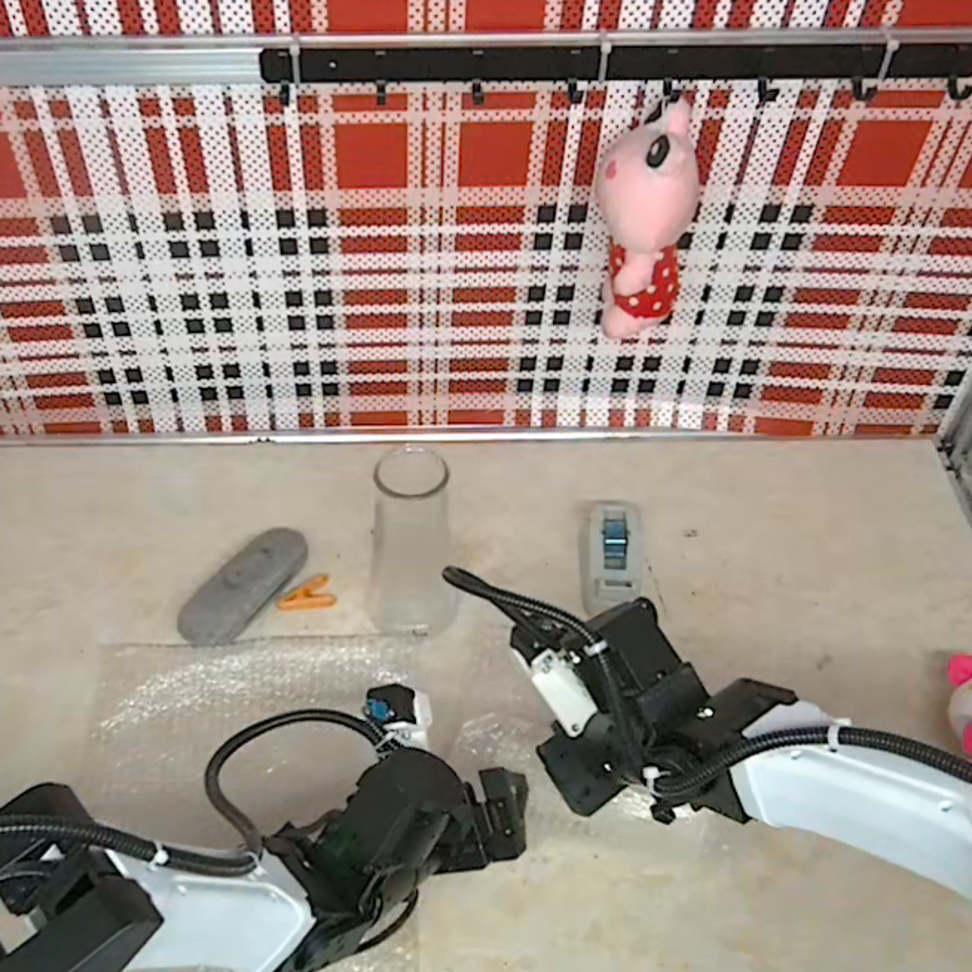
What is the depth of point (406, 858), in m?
0.716
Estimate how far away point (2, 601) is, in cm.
110.5
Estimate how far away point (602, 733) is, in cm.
78.3
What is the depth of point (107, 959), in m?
0.472
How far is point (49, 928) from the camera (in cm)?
51.6
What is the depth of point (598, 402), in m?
1.283
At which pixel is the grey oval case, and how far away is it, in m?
(235, 596), 1.061 m
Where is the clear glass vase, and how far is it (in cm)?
(412, 544), 99.5 cm
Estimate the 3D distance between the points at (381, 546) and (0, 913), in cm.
53.4
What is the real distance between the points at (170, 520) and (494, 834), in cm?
53.9
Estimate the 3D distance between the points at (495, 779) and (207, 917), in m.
0.312
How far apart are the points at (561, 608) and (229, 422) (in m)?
0.670
